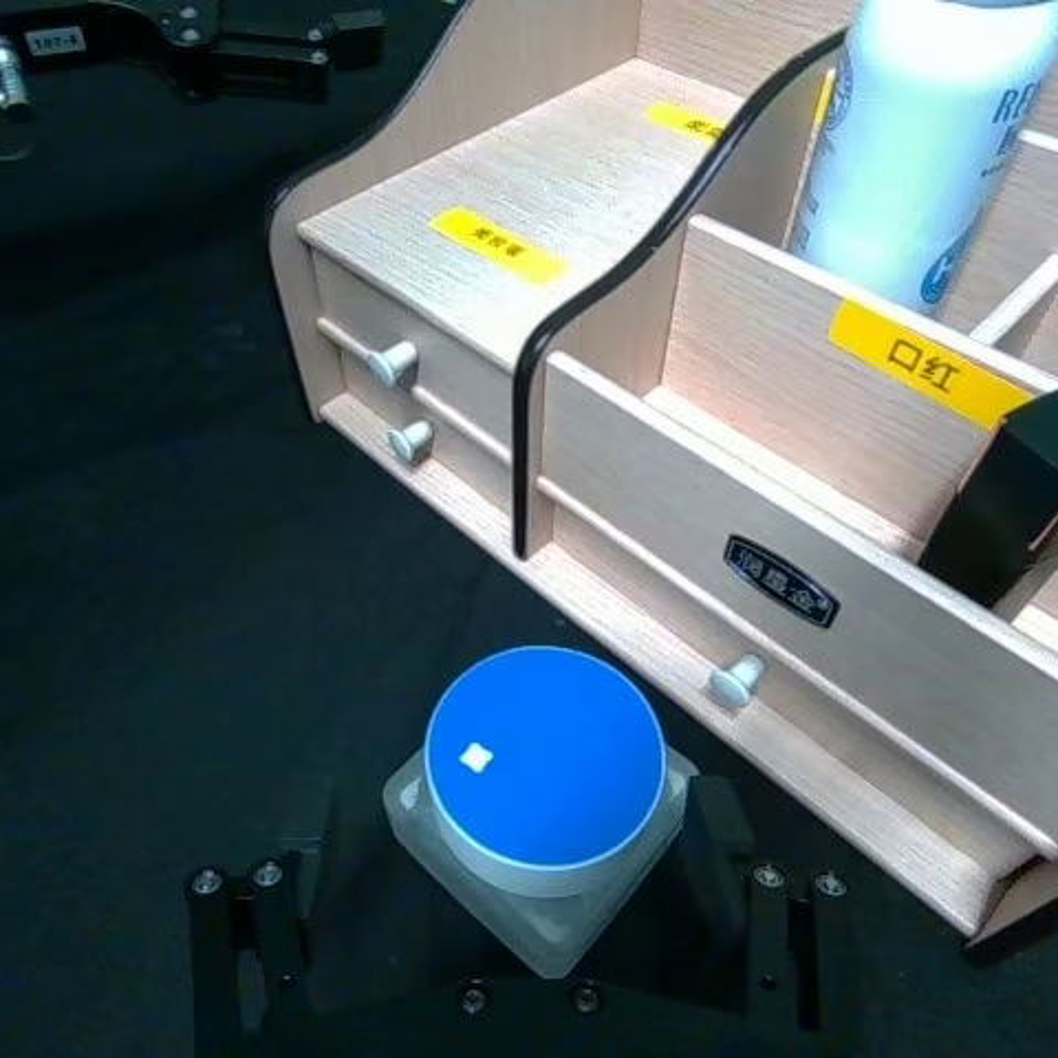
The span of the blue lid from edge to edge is 2 inches.
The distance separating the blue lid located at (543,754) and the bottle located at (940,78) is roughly 7 inches.
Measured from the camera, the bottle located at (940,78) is 7 inches away.
